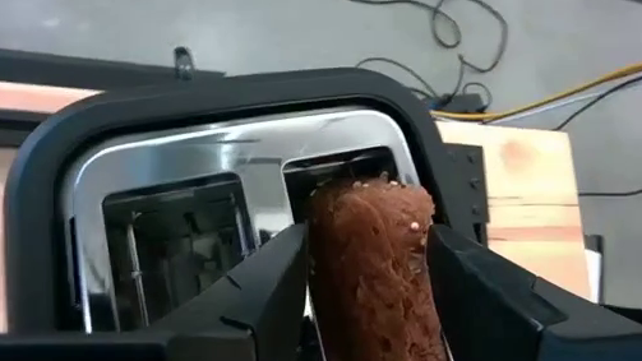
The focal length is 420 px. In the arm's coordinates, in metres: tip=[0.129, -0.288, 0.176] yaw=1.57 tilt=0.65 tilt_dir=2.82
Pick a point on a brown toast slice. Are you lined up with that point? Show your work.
Brown toast slice: at (375, 283)
Where the gripper would land, going straight down: (380, 248)
Offset right in the picture: about 0.000 m
Offset up in the picture: about -0.009 m
Picture right, in the arm's axes = (cos(yaw), sin(yaw)) = (cos(1.57), sin(1.57)) = (0.001, 1.000)
Picture up, in the arm's axes = (-sin(yaw), cos(yaw)) = (-1.000, 0.001)
Move = offset right * picture right + offset up * picture up = 0.000 * (0.001, 1.000) + (-0.009) * (-1.000, 0.001) = (0.009, 0.000) m
Goal = tip + move = (0.129, -0.288) + (0.009, 0.000) = (0.138, -0.288) m
Distance to move = sqrt(0.009^2 + 0.000^2) = 0.009 m
Lined up (within 0.02 m)? 0.009 < 0.02, so yes
